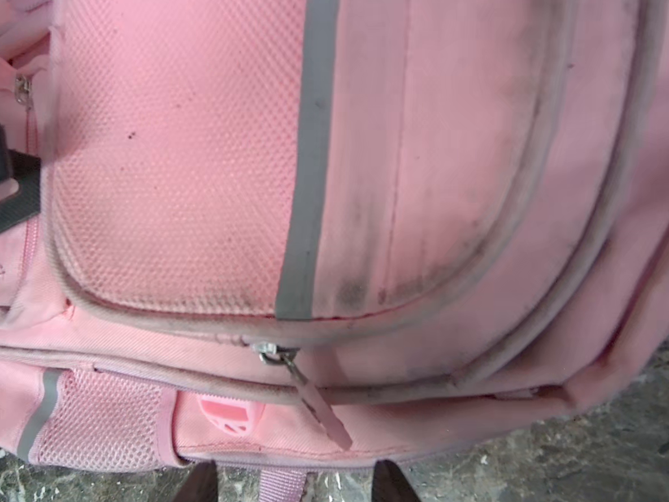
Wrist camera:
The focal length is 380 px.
Suppose one were moved onto the camera's line of sight to the other, both keeping their distances. Which of the emblem or the grey reflective strip would be blocked?
the emblem
If I add a logo on one half, which half keeps it off the emblem, right or left?
right
Which side should I shove the emblem from, right or left, so it slides out of the frame across the more distant side edge?
left
